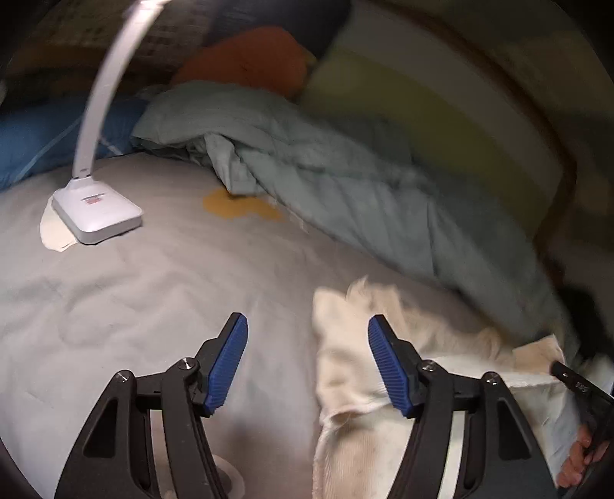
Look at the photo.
* **3D dist pixel (423,127) to pixel (380,194):** 60 cm.
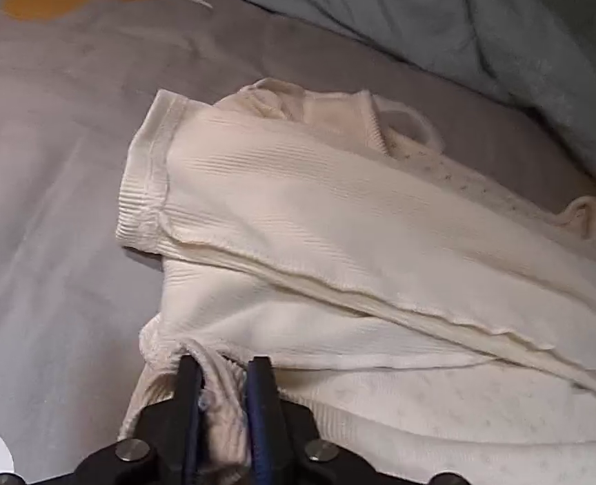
* **3D dist pixel (298,425) to pixel (165,412):** 3 cm.
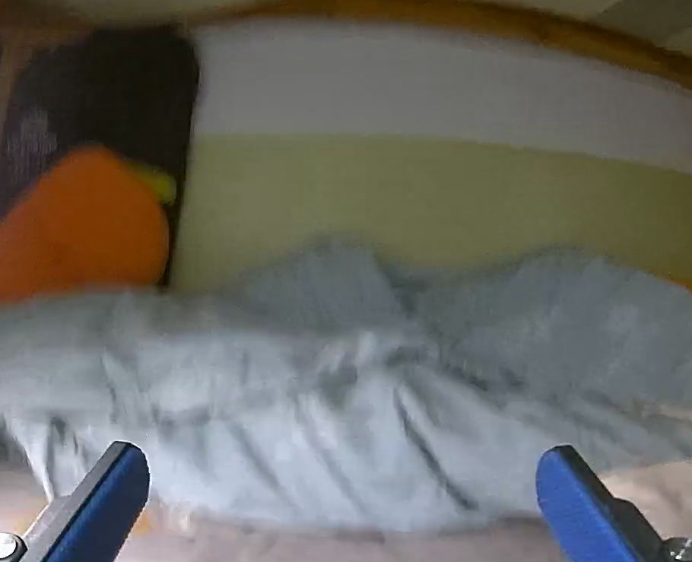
* **3D dist pixel (551,128) to pixel (358,277):** 63 cm.
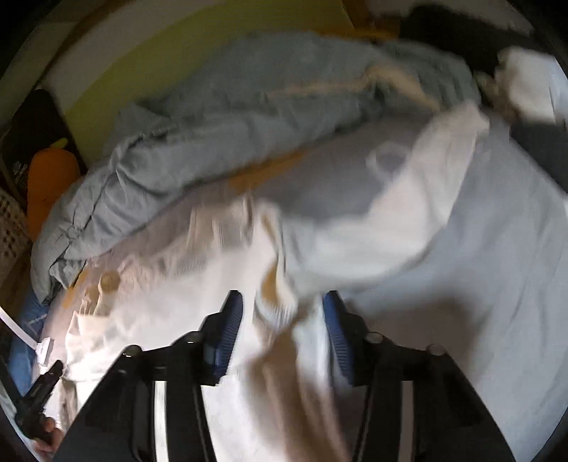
* **3D dist pixel (171,191) to pixel (332,105):** 35 cm.
